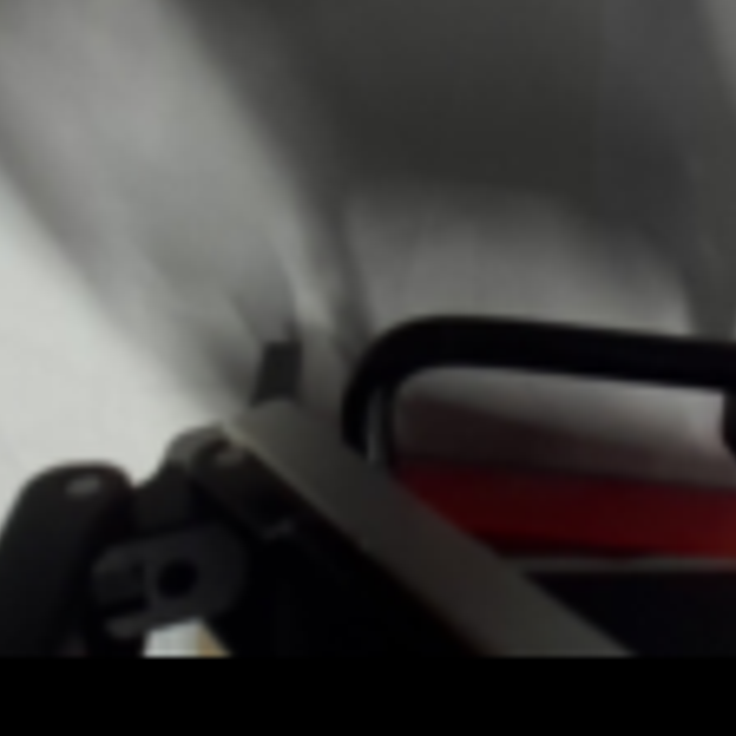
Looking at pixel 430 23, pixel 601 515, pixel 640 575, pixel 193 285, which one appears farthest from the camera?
pixel 601 515

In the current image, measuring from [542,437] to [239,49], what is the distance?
0.106 m

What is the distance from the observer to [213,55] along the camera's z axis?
122 mm

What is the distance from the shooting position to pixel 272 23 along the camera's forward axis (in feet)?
0.390

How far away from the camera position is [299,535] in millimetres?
98

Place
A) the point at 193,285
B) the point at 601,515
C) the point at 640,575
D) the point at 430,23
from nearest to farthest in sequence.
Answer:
the point at 640,575 → the point at 430,23 → the point at 193,285 → the point at 601,515

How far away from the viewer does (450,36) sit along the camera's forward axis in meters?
0.120

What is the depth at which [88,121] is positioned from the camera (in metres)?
0.130

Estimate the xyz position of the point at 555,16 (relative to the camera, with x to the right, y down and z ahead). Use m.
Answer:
(0.029, -0.055, 0.118)

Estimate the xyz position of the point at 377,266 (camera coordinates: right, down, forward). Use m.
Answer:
(0.002, -0.020, 0.151)

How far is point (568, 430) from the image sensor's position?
7.01 inches

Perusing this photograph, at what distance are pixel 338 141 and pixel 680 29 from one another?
0.189 feet

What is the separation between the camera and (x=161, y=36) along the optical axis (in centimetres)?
12.0

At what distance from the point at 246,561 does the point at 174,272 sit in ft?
0.216

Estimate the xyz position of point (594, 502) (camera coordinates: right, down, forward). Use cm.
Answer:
(4.9, 2.9, 17.9)

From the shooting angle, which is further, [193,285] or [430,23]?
[193,285]

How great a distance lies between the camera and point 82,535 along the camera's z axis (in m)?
0.095

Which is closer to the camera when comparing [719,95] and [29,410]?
[719,95]

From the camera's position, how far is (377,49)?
12.2 centimetres

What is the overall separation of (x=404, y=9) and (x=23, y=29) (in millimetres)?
61

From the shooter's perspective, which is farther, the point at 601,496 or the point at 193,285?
the point at 601,496

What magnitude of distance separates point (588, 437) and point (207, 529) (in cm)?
10.1

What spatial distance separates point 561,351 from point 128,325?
3.37 inches
